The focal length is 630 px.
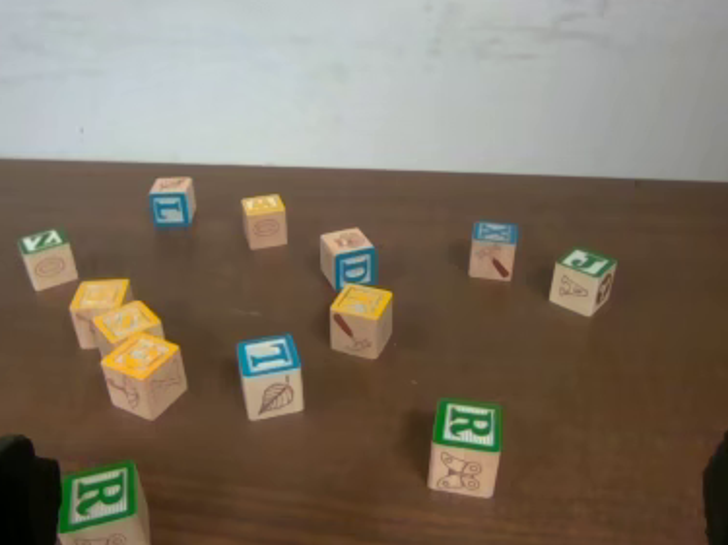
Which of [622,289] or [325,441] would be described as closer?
[325,441]

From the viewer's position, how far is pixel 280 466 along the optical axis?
1.026 ft

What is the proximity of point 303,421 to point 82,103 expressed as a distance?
0.445 metres

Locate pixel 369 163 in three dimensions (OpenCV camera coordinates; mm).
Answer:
(6, -108, 624)

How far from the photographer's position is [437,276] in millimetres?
459

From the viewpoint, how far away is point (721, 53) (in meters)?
0.543

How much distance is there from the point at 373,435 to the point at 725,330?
0.242 meters

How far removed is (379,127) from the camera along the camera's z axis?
0.601 meters

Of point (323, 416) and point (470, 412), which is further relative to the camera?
point (323, 416)

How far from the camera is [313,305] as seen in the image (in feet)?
1.408

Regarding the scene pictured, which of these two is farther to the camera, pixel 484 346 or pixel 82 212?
pixel 82 212

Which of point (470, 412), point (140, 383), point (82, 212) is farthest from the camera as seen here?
point (82, 212)

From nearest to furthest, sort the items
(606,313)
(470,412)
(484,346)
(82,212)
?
1. (470,412)
2. (484,346)
3. (606,313)
4. (82,212)

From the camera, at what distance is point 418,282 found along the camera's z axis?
0.453 m

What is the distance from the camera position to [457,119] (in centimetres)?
59.2

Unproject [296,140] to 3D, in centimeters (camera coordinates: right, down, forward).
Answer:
(-6.7, -13.0, 61.6)

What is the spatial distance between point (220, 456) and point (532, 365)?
0.186 meters

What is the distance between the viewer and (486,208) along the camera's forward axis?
55.5 centimetres

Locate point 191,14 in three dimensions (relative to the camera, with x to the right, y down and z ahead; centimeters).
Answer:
(-15.7, -23.5, 55.8)

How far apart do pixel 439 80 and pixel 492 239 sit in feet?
0.656

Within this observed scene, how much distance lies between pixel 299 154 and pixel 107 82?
19.9cm

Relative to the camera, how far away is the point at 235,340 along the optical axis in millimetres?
396

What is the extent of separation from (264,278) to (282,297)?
0.098ft
